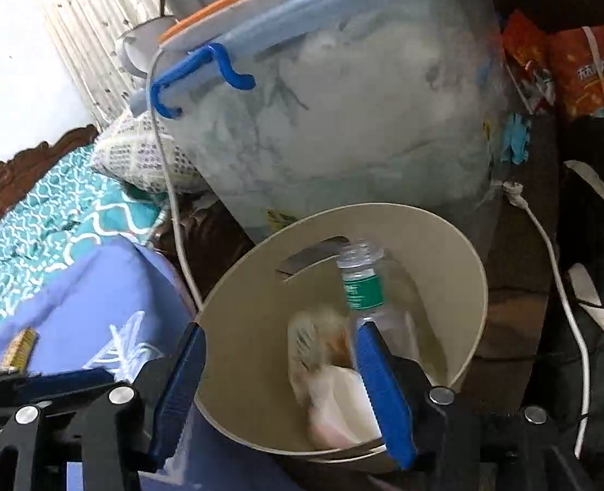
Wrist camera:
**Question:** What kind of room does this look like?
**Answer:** It looks like a cluttered bedroom.

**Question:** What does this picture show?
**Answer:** A gripper with blue-padded fingers is over a round beige bin holding a clear bottle and some other items, with a large translucent storage box behind it and a bed to the left.

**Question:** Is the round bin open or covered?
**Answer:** It is open at the top.

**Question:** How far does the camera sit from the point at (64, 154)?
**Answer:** 182.7 cm

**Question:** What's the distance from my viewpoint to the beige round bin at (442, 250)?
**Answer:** 22.4 cm

